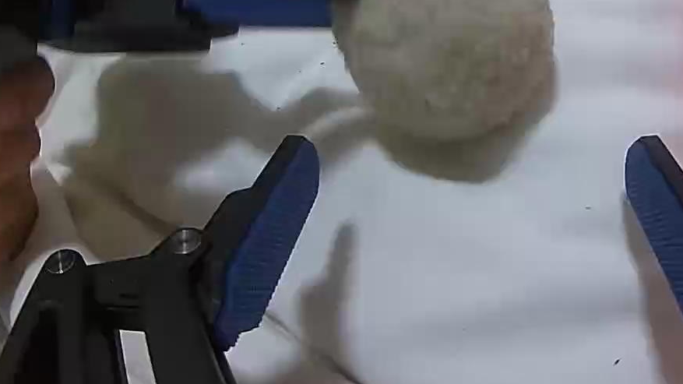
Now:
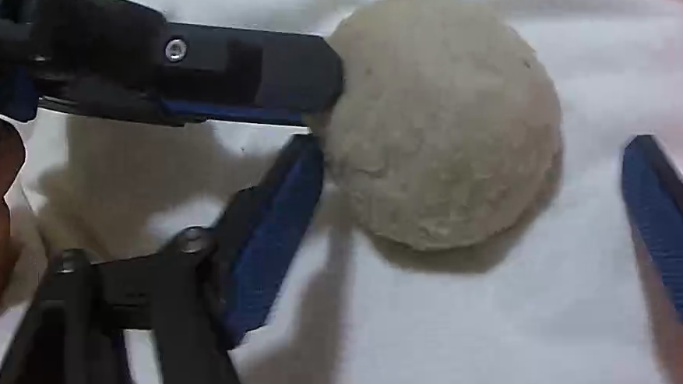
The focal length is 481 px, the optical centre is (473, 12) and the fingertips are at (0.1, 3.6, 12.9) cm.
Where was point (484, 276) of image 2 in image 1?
[483, 186]
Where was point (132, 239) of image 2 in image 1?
[161, 190]
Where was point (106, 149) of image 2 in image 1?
[137, 110]
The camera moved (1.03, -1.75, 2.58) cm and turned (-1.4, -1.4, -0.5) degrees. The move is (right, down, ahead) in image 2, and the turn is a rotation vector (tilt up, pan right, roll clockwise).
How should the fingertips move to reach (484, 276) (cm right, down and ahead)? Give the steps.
In image 1: (483, 186)
Lens distortion: too large to triangulate
Estimated depth ≈ 11.1 cm
Right of the camera ≈ 0.3 cm
Down from the camera ≈ 6.9 cm
Offset = (right, down, depth) - fingertips = (0.3, 6.9, 11.1) - (0.1, 3.6, 12.9) = (0.2, 3.3, -1.8) cm
Between the fingers? no
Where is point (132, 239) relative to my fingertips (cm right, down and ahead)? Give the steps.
In image 1: (161, 190)
Lens distortion: too large to triangulate
Estimated depth ≈ 13.7 cm
Right of the camera ≈ -13.4 cm
Down from the camera ≈ 8.9 cm
Offset = (right, down, depth) - fingertips = (-13.4, 8.9, 13.7) - (0.1, 3.6, 12.9) = (-13.5, 5.3, 0.8) cm
Between the fingers? no
